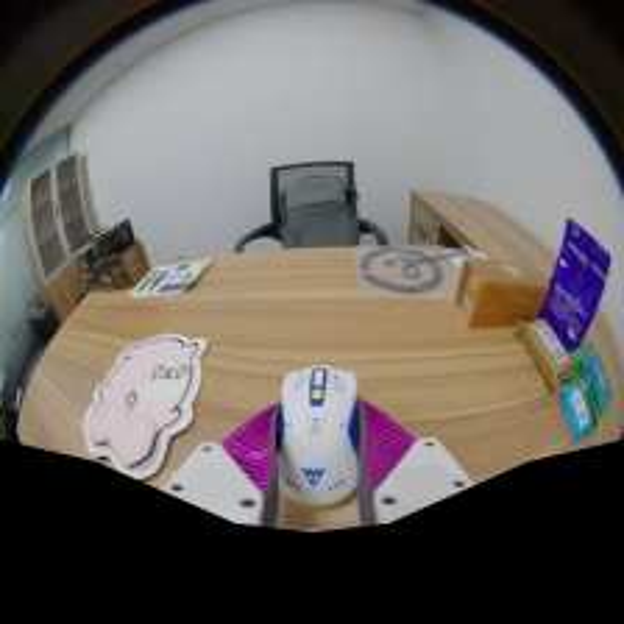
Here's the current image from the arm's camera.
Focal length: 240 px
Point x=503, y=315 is 0.02 metres above the tabletop.
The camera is 0.22 metres above the tabletop.
